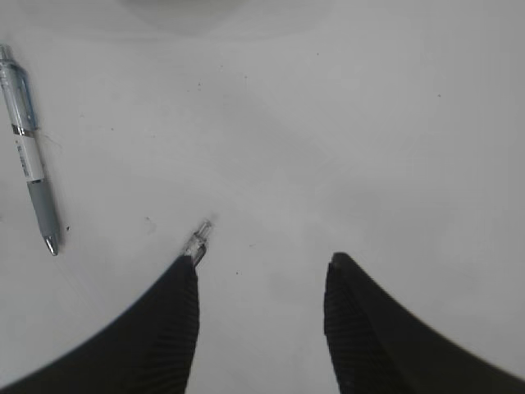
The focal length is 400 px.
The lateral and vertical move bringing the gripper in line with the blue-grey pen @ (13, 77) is 16.4 centimetres left and 2.4 centimetres up.
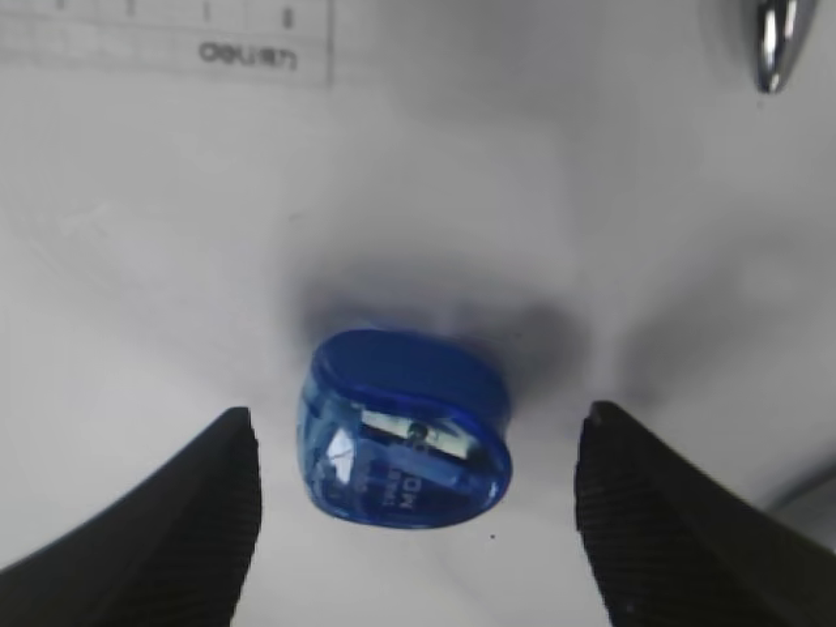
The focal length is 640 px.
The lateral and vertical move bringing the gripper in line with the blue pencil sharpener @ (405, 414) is 0.2 centimetres left and 0.7 centimetres up.
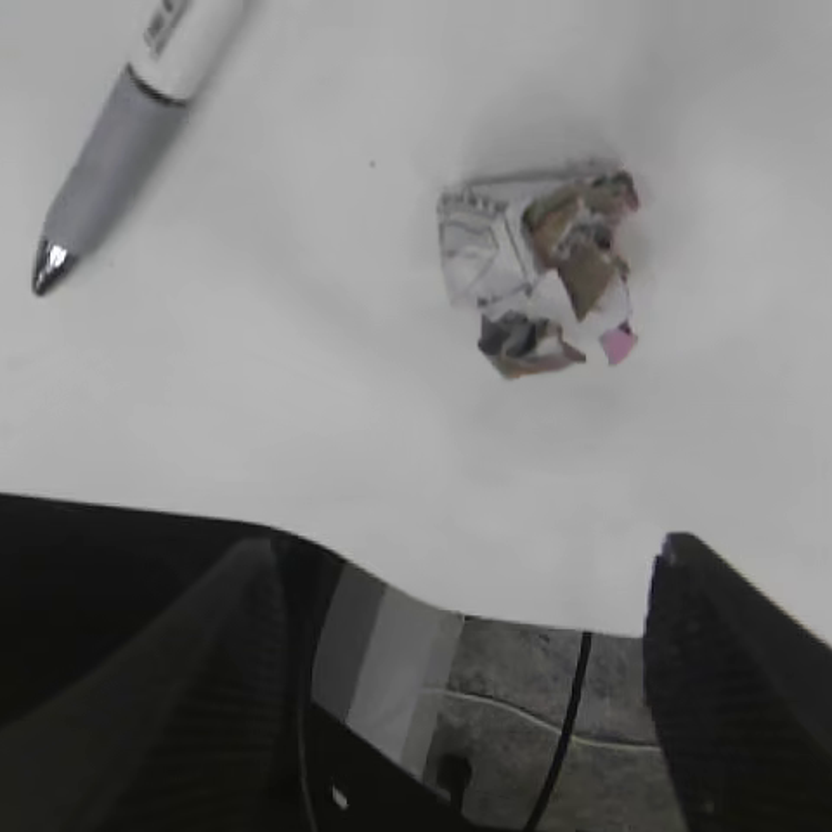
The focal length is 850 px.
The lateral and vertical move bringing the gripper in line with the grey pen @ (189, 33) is 4.4 centimetres left and 6.7 centimetres up.
